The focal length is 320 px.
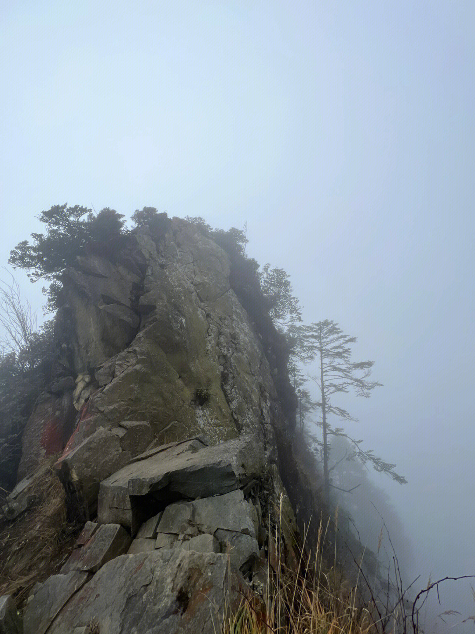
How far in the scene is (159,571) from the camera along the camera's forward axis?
3.54 metres

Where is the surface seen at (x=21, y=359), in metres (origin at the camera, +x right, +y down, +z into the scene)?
(-7.53, 1.46, 11.16)

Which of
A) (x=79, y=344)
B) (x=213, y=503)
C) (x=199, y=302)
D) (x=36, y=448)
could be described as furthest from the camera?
(x=199, y=302)

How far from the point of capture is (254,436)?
621 centimetres

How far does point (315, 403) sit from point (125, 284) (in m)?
16.2

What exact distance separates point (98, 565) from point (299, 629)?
9.61 feet

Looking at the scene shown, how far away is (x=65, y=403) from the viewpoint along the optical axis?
951 centimetres

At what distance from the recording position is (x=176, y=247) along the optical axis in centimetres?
1359

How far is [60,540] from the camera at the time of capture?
5.47 m

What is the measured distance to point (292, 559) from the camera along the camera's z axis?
4.47 meters

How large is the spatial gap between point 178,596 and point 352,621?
1.70 meters

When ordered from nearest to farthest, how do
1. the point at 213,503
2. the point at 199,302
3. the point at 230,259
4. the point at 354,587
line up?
the point at 354,587, the point at 213,503, the point at 199,302, the point at 230,259

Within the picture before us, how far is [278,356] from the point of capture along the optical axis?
1667cm

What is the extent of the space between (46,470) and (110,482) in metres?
3.06

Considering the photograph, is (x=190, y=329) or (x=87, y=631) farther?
(x=190, y=329)

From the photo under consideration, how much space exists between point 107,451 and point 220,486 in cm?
271

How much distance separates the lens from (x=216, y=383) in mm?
10406

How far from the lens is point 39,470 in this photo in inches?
296

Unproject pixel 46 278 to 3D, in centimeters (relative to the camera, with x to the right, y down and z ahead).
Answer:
(-701, -142, 1180)

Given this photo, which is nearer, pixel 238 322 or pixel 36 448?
pixel 36 448

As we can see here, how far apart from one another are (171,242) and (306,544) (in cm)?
1122

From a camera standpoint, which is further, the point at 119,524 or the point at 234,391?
the point at 234,391

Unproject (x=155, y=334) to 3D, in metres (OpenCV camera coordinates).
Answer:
(-2.42, 0.53, 9.52)
